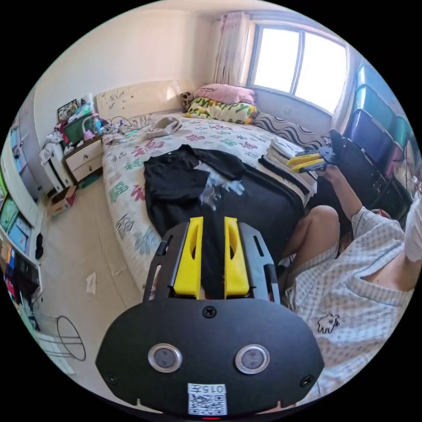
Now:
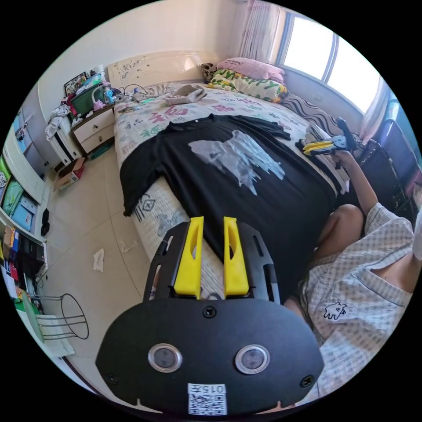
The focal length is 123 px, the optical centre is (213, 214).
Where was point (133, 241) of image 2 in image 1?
[123, 265]
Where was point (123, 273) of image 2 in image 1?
[114, 295]
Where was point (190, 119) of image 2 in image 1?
[165, 152]
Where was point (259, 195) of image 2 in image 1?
[221, 212]
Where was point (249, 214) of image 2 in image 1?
[209, 226]
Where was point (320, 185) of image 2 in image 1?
[283, 192]
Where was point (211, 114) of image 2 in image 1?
[182, 145]
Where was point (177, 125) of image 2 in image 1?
[155, 158]
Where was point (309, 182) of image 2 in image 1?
[270, 192]
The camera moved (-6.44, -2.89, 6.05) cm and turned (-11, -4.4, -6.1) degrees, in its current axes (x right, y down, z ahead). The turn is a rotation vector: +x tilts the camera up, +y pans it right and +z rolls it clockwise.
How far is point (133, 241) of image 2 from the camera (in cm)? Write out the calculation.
Match in image 1: (123, 265)
Lens distortion: too large to triangulate
Estimated depth ≈ 64.6 cm
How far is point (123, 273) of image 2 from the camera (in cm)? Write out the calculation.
Match in image 1: (114, 295)
Lens distortion: too large to triangulate
Estimated depth ≈ 55.7 cm
